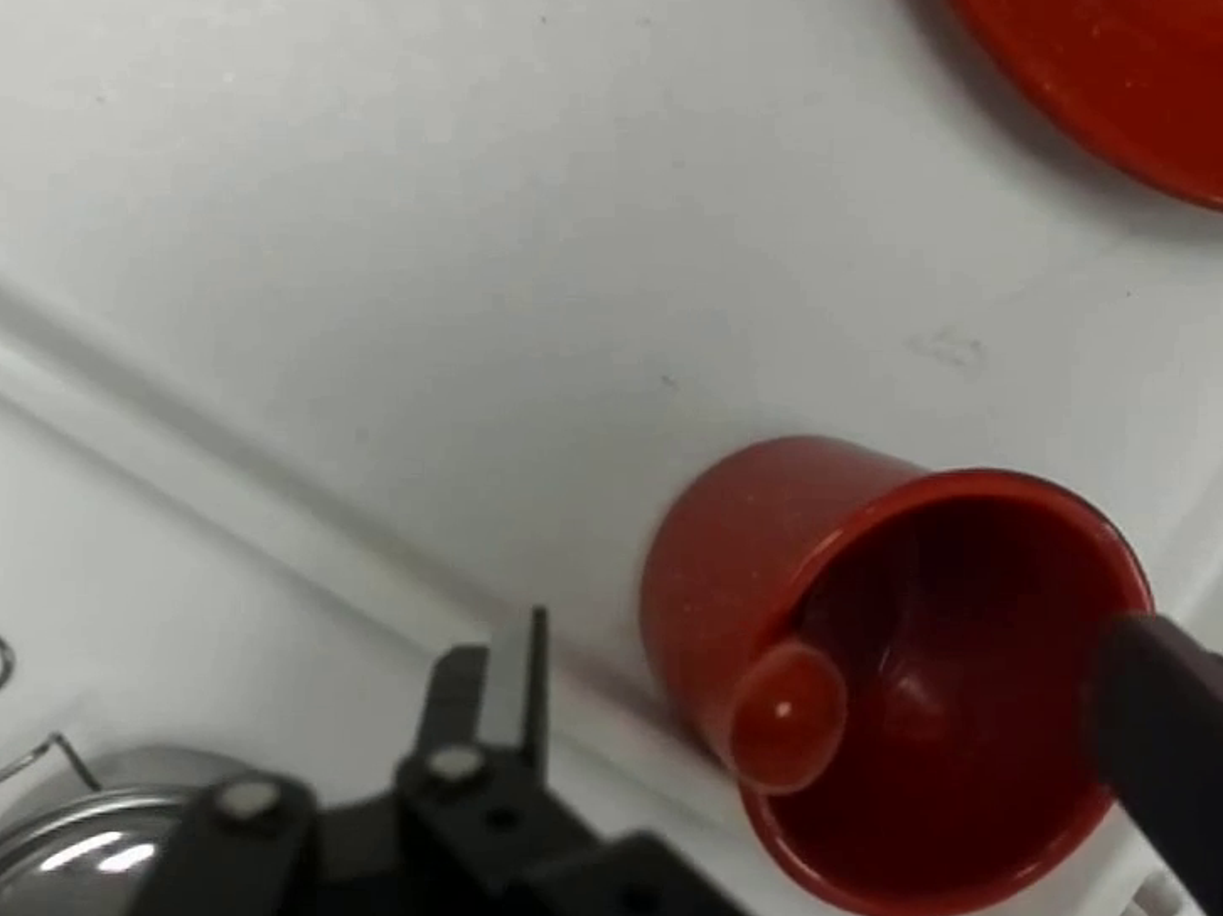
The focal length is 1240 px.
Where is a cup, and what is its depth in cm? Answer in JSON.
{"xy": [881, 596], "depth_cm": 30.3}
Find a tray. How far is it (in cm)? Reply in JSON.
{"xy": [403, 226], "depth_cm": 26.6}
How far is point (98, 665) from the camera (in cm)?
26.9
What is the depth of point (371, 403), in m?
0.272
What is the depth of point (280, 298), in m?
0.262
